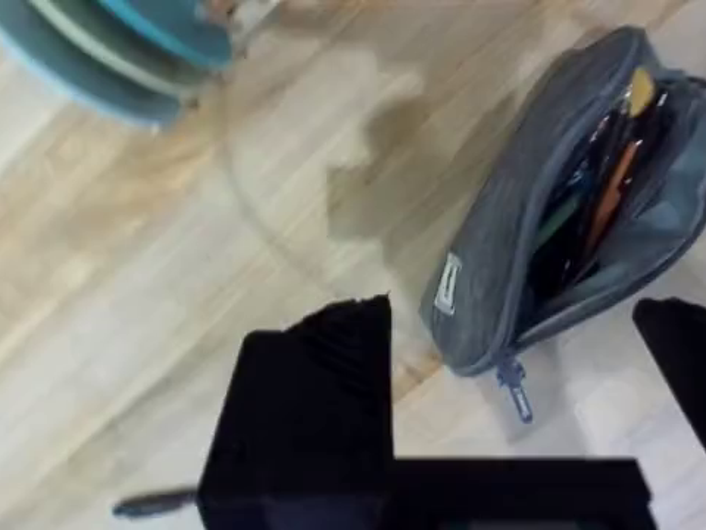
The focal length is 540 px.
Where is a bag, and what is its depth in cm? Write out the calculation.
Location: (546, 178)
Opposite edges: (469, 374), (679, 72)
Apparent size = sqrt((679 - 469)**2 + (374 - 72)**2) = 368 px
Physical size ~ 22.0 cm
Distance from the camera = focal length * physical size / apparent size = 540 * 22.0 / 368 = 32.3 cm
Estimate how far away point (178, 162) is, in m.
0.38
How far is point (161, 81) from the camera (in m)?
0.28
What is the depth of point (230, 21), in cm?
33.2
